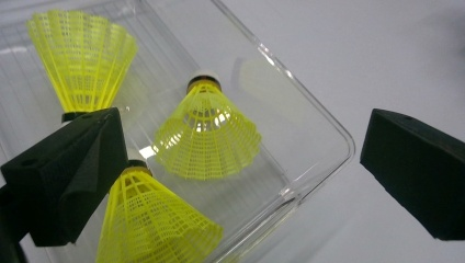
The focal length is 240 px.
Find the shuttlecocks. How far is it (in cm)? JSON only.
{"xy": [82, 54], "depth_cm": 15.0}
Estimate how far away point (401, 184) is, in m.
0.074
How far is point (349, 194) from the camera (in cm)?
19.0
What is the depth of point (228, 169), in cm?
17.1
